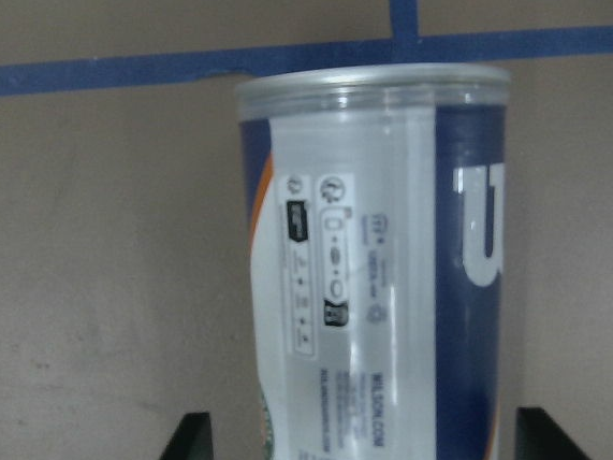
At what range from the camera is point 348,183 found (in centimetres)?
11.2

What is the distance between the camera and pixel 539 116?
181 millimetres

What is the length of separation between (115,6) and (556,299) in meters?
0.193

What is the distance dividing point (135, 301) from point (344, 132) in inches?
4.46

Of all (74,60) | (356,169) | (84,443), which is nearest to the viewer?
(356,169)

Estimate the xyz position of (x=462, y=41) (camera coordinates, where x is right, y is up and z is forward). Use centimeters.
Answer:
(5.5, 6.7, 17.6)

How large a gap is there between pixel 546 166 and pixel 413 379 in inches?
4.33

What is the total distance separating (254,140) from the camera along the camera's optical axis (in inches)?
4.90

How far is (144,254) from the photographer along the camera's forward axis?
18.2cm

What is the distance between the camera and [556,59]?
7.03 inches

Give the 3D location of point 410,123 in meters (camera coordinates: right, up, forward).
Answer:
(0.023, 0.023, 0.109)

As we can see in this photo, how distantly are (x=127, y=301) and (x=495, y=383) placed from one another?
12.9 cm

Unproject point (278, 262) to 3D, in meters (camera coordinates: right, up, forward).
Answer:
(-0.007, -0.008, 0.125)

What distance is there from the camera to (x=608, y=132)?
184 mm

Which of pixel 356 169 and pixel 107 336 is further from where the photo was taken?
pixel 107 336

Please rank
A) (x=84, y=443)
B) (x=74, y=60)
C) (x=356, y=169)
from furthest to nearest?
(x=84, y=443) → (x=74, y=60) → (x=356, y=169)

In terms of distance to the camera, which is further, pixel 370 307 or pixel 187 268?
pixel 187 268

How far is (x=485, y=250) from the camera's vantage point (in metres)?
0.121

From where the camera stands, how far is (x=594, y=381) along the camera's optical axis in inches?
7.91

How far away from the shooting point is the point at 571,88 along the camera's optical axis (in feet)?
0.592

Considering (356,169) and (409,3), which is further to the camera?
(409,3)

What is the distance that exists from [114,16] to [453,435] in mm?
165

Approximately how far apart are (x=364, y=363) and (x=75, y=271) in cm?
11.7
